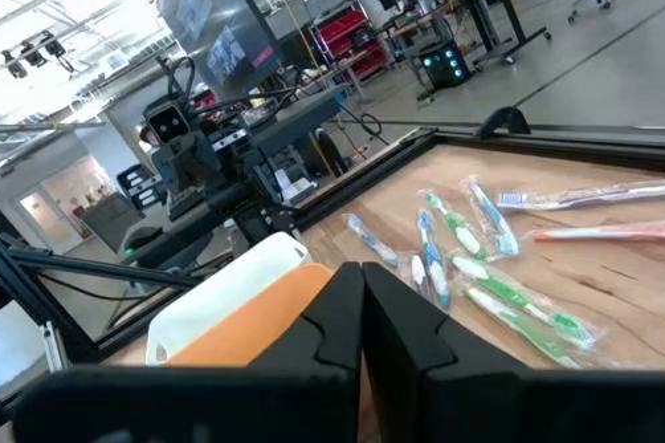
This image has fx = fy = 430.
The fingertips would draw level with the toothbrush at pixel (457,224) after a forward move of 0.355 meters.
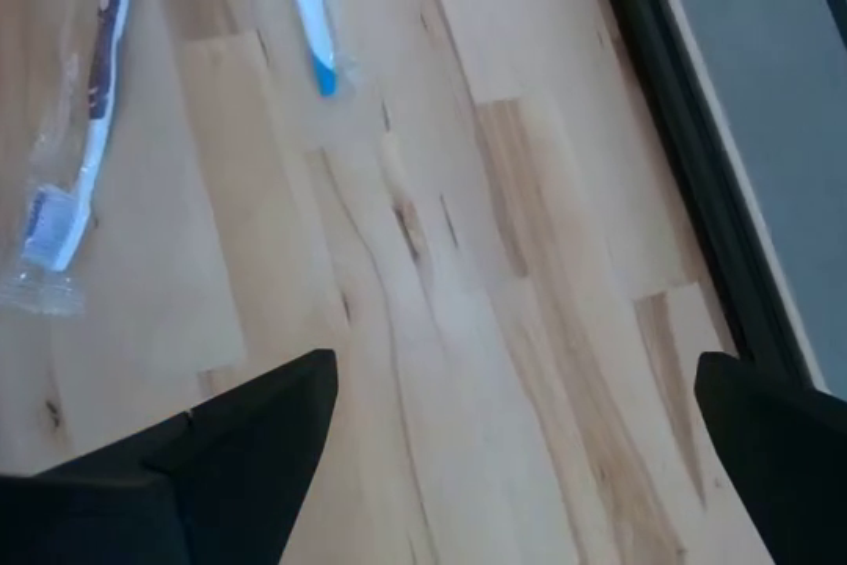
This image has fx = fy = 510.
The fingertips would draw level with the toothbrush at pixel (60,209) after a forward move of 0.110 meters.
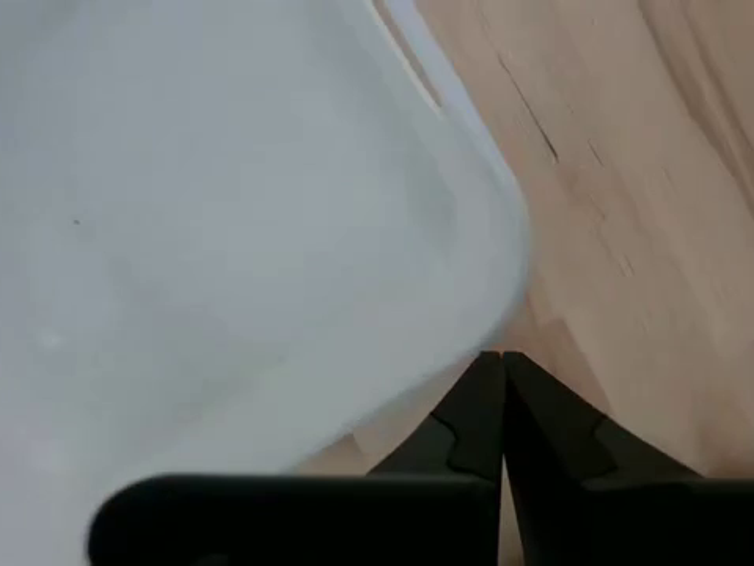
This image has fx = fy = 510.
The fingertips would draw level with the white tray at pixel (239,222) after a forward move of 0.067 meters.
